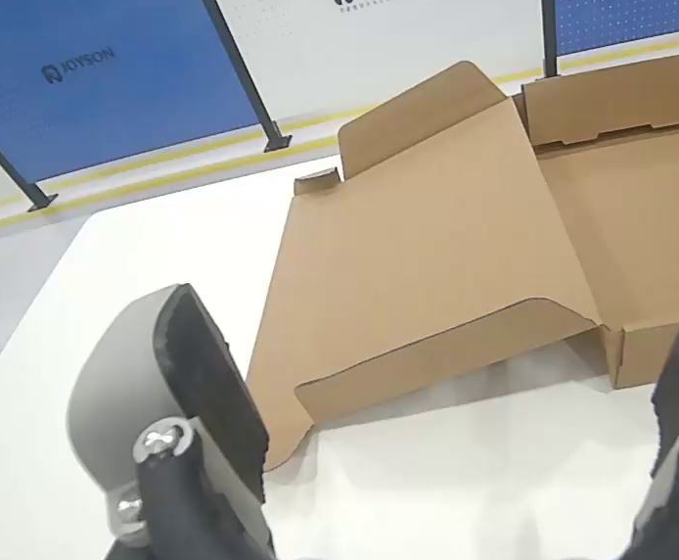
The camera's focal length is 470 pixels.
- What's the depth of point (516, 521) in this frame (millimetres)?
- around 252 mm
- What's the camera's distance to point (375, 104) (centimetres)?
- around 249 cm
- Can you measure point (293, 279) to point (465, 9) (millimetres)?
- around 2153 mm
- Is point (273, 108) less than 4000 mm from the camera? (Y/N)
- Y
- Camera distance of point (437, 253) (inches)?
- around 15 in
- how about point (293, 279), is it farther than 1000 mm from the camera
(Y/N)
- N
